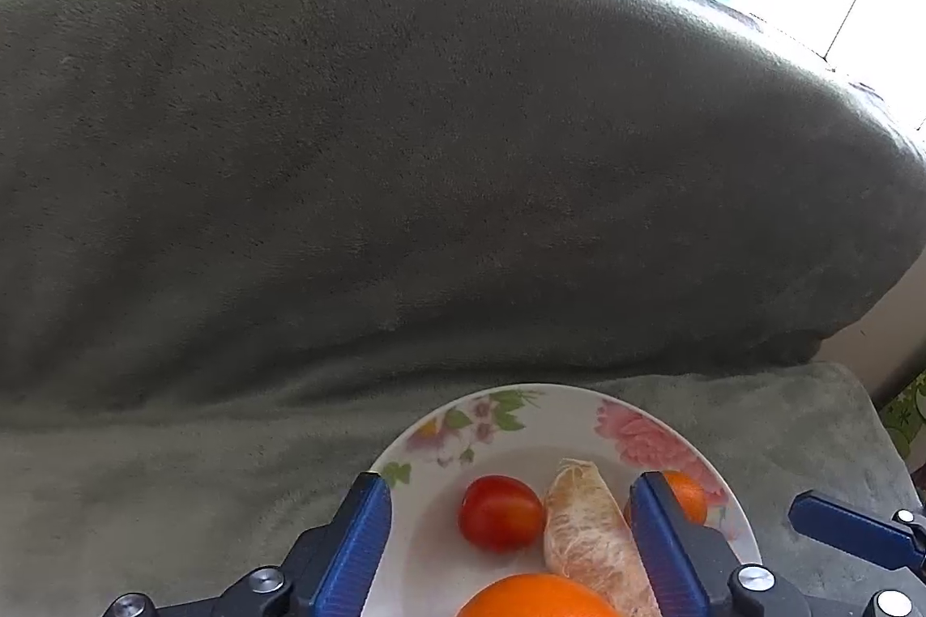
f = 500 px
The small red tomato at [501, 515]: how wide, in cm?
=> 3.3cm
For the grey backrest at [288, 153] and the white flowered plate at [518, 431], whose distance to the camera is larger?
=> the white flowered plate
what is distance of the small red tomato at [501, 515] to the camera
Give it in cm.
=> 18.4cm
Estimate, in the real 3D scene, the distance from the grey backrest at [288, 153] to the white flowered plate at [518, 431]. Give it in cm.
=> 14.5cm
